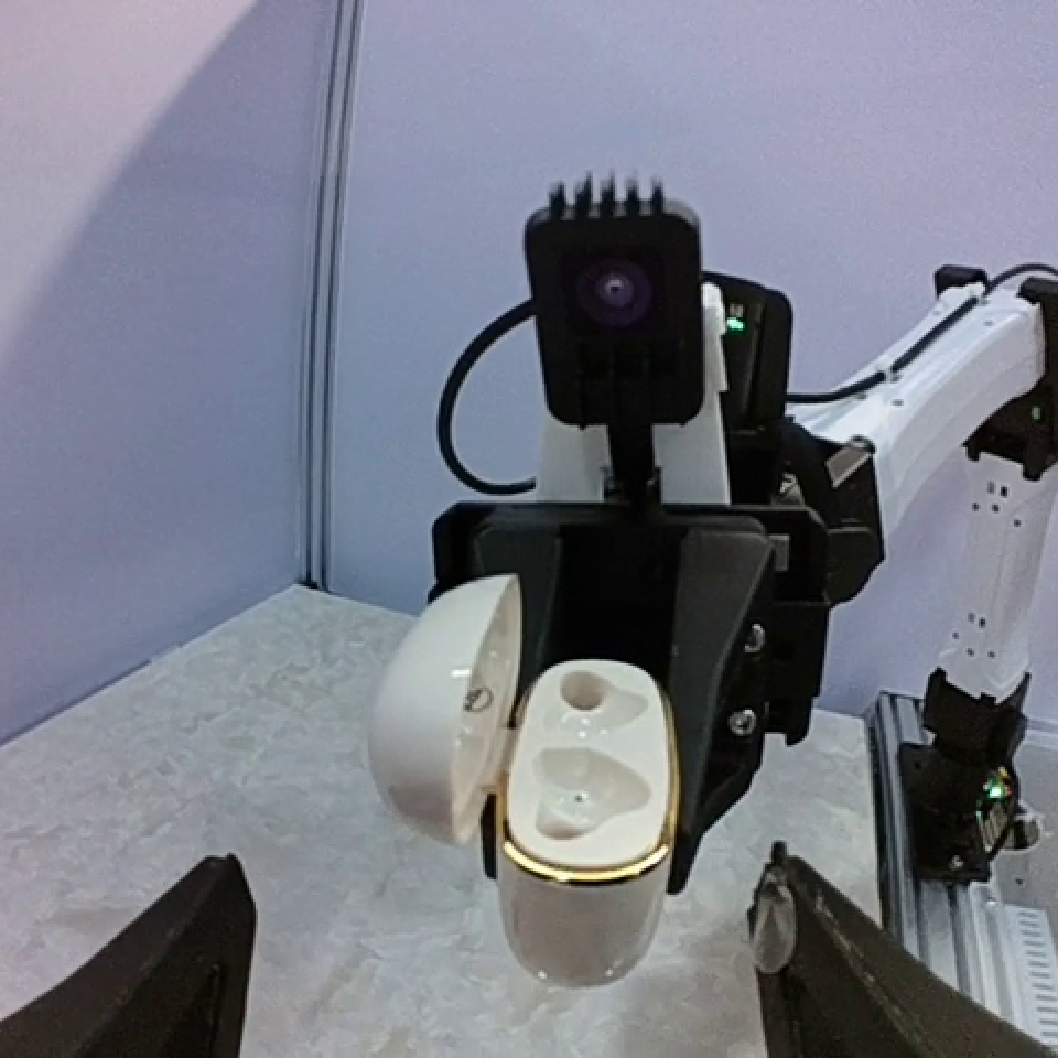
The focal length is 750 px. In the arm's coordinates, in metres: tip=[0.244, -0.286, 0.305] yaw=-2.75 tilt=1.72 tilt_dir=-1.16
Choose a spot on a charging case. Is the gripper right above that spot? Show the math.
Charging case: at (576, 759)
Where the gripper would land: (501, 906)
Gap right in the picture ≈ 0.008 m
Gap up in the picture ≈ 0.008 m
Picture right, in the arm's axes = (cos(yaw), sin(yaw)) = (cos(-2.75), sin(-2.75)) = (-0.924, -0.382)
Picture up, in the arm's axes = (-sin(yaw), cos(yaw)) = (0.382, -0.924)
Move = gap right × picture right + gap up × picture up = 0.008 × (-0.924, -0.382) + 0.008 × (0.382, -0.924) = (-0.004, -0.010) m
New position = tip + move = (0.244, -0.286) + (-0.004, -0.010) = (0.240, -0.296) m
Length of the move = √((-0.004)² + (-0.010)²) = 0.011 m
Lined up (within 0.02 m)? 0.011 < 0.02, so yes
